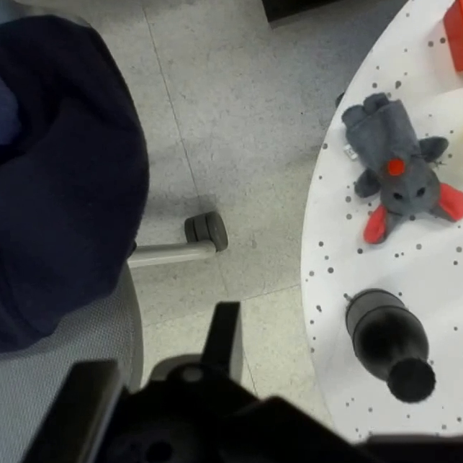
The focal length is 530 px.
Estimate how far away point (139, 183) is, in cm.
36.3
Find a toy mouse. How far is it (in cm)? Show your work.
Position in the image: (395, 155)
Endpoints: (379, 93), (414, 213)
Span in the image = √((414 - 379)² + (213 - 93)²) = 125 px
Actual span ≈ 6.0 cm
Distance from the camera = focal length · actual span / span in the image = 530 · 6.0 / 125 = 25.4 cm
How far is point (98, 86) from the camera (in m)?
0.355
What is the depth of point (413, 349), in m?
0.201
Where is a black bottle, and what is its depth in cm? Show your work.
Position in the image: (382, 325)
Endpoints: (367, 368), (419, 321)
Span in the image = √((419 - 367)² + (368 - 321)²) = 70 px
Actual span ≈ 3.0 cm
Distance from the camera = focal length · actual span / span in the image = 530 · 3.0 / 70 = 22.7 cm
